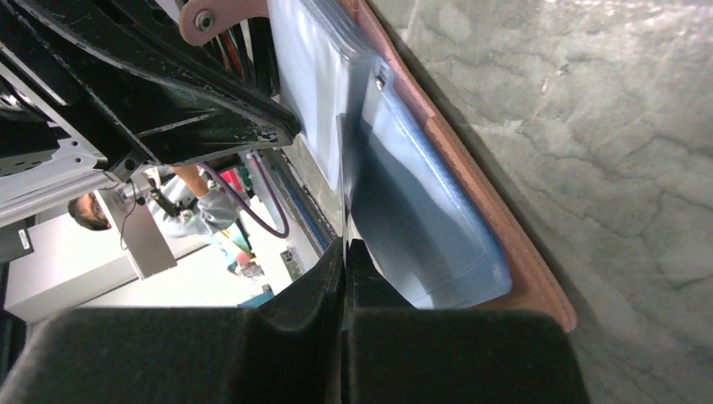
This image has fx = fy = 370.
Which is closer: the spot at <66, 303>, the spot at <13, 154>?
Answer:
the spot at <13, 154>
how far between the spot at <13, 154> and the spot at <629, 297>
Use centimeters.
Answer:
33.7cm
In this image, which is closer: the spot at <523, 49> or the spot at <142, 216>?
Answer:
the spot at <523, 49>
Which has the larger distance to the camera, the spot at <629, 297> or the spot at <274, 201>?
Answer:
the spot at <274, 201>
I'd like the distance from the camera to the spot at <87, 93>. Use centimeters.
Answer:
16.9cm
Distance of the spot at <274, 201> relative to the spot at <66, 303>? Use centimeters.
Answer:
373.4cm
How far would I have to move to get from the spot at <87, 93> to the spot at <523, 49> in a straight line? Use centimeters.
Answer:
19.0cm
